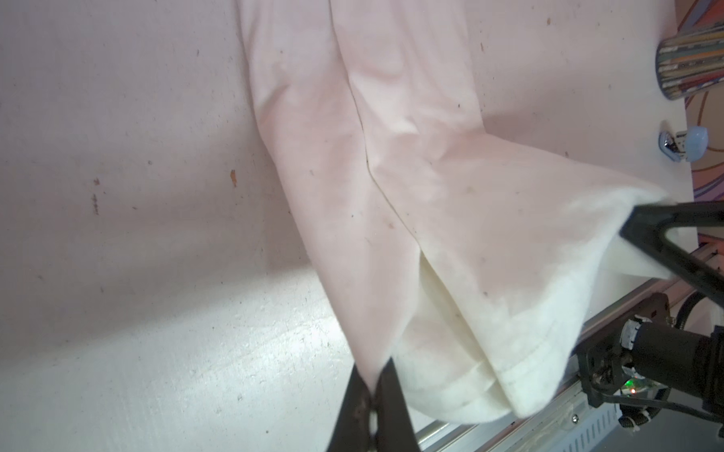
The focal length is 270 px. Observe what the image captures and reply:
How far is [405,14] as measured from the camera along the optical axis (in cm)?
21.3

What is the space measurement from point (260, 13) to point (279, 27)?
0.01m

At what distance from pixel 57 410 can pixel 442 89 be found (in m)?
0.31

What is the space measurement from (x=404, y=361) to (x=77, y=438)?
17.7 cm

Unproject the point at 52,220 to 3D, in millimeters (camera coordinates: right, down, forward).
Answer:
(-156, -3, 138)

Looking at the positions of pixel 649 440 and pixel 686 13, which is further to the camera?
pixel 686 13

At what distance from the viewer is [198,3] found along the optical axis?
16.2 cm

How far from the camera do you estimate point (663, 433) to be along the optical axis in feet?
1.23

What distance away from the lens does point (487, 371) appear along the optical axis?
112 millimetres

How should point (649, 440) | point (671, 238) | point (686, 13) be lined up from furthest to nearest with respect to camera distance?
point (686, 13) > point (649, 440) > point (671, 238)

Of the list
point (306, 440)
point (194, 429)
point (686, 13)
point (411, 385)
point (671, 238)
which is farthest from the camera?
point (686, 13)

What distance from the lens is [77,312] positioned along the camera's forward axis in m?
0.14

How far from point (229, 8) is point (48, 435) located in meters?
0.24

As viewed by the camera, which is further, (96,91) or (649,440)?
(649,440)

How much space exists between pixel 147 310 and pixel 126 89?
0.12 metres

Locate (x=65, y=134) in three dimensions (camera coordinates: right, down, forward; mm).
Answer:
(-152, -44, 140)

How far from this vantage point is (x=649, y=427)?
1.185ft

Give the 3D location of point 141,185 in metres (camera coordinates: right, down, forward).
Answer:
(-0.123, -0.021, 0.152)

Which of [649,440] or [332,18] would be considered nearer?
[332,18]

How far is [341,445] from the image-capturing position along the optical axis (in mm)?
61

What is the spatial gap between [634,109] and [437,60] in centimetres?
32.8

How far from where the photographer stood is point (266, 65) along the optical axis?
0.572ft

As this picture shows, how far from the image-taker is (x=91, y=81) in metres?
0.14
